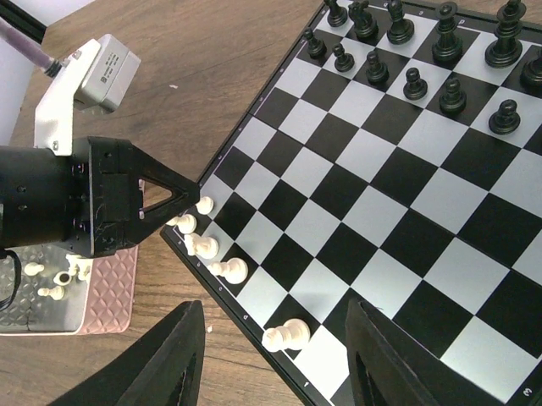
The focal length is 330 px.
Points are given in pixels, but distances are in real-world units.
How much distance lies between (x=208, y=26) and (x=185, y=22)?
4.7cm

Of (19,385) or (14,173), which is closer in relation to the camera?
(14,173)

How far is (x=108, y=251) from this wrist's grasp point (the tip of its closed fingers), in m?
0.123

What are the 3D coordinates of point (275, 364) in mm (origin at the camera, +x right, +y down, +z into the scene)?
(4, 111, 227)

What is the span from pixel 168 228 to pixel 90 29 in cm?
44.6

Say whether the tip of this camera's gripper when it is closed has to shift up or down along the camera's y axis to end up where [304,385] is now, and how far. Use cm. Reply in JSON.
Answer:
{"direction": "down", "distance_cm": 8.4}

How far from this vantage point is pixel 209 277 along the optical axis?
0.272 metres

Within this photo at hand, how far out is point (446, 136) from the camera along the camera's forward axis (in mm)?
214

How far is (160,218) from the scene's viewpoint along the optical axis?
0.230 metres

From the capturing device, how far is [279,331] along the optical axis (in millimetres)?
197

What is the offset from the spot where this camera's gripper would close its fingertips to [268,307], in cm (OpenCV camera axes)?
(-0.2, 4.1, 14.4)

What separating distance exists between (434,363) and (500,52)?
22.1 cm

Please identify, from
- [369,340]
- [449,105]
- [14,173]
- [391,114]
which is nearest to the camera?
[369,340]

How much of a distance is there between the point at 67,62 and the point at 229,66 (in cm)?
19.2

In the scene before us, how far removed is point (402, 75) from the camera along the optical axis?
0.240 meters

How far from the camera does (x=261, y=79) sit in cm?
33.0

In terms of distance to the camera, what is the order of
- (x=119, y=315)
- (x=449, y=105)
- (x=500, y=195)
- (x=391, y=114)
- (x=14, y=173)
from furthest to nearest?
(x=119, y=315) > (x=391, y=114) > (x=449, y=105) > (x=500, y=195) > (x=14, y=173)

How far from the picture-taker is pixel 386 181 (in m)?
0.224

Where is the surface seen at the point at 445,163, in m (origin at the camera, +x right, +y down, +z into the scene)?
(0.112, -0.025, 0.210)

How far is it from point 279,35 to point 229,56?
6.0 centimetres

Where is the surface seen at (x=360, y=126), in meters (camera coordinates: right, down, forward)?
(0.068, -0.057, 0.245)

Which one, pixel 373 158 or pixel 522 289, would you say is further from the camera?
pixel 373 158

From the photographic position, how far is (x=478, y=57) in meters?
0.219

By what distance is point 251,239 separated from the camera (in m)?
0.262

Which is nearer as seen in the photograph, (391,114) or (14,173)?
(14,173)

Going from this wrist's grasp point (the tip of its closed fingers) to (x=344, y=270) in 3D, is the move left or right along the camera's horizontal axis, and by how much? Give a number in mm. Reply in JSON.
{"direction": "right", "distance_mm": 49}

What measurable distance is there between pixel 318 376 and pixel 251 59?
298mm
